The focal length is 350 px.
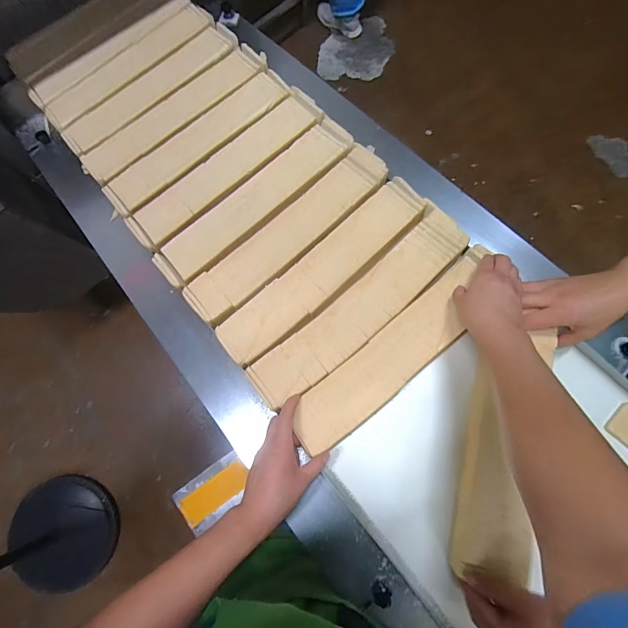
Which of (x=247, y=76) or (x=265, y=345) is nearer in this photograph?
(x=265, y=345)

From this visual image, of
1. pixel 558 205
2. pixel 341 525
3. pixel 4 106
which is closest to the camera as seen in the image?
pixel 341 525

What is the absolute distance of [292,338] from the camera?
512 mm

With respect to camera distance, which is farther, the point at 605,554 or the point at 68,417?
the point at 68,417

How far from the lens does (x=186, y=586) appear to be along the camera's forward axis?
333mm

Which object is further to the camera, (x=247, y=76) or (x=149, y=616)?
(x=247, y=76)

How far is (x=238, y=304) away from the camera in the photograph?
535mm

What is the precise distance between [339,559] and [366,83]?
2.040m

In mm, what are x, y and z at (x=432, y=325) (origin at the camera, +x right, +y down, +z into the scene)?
(166, 17, 496)

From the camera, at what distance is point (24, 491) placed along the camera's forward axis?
1549 mm

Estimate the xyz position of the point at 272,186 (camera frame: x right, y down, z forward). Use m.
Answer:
(-0.070, -0.213, 0.586)

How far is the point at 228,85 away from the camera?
26.74 inches

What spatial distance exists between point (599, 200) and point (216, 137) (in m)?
1.829

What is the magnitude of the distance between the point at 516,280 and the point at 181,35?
0.810 meters

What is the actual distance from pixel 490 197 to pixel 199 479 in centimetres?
185.8

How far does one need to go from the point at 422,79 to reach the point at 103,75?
1594 millimetres

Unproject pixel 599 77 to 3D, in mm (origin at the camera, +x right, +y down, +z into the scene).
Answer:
(1312, -1089, 1620)

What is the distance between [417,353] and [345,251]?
18.8cm

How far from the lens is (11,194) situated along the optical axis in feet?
3.401

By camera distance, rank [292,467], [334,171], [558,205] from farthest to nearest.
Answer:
[558,205] → [334,171] → [292,467]

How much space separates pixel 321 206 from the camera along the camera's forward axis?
0.571m

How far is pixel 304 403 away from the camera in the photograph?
0.478 metres

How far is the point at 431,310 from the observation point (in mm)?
502
